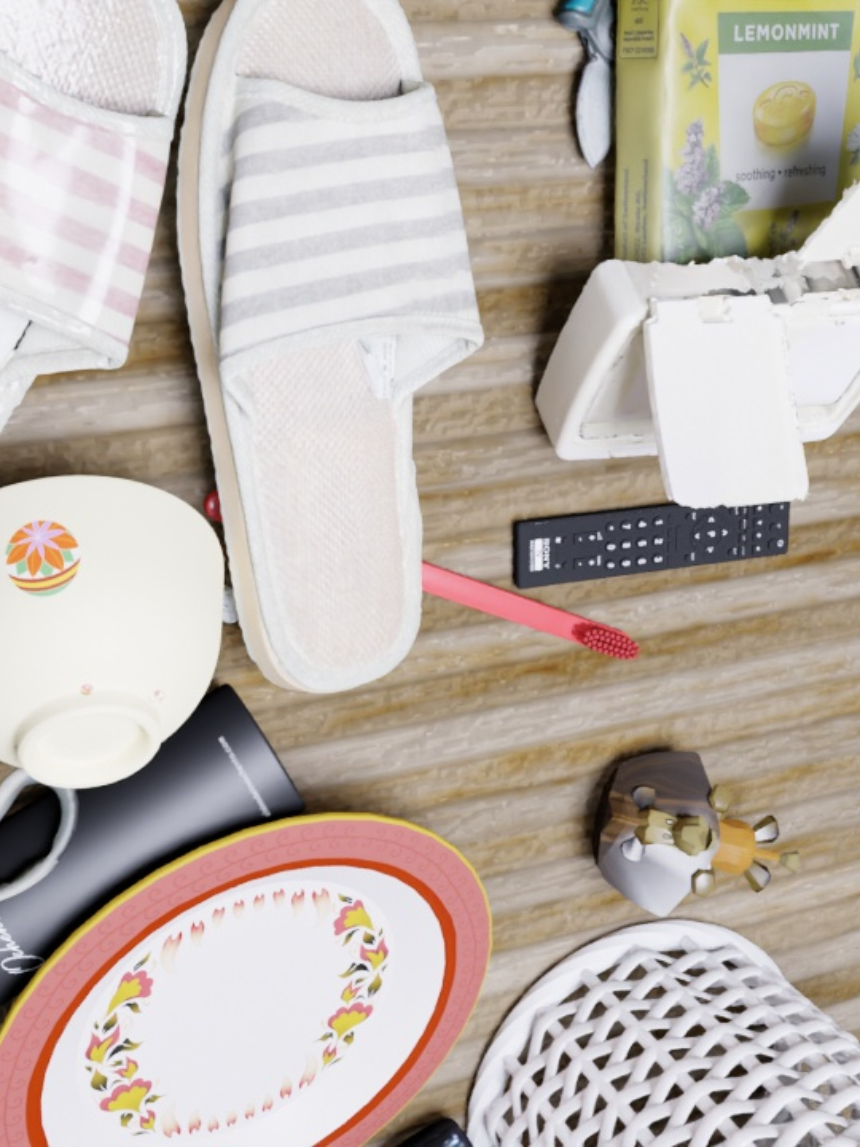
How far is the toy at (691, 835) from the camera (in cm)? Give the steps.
Edges: (595, 853), (797, 853)
Real size: about 9.4 cm
Size in the image = 797 - 595 = 202 px
Focal length: about 1460 px
Depth = focal length * real size / size in the image = 1460 * 9.4 / 202 = 67.9 cm
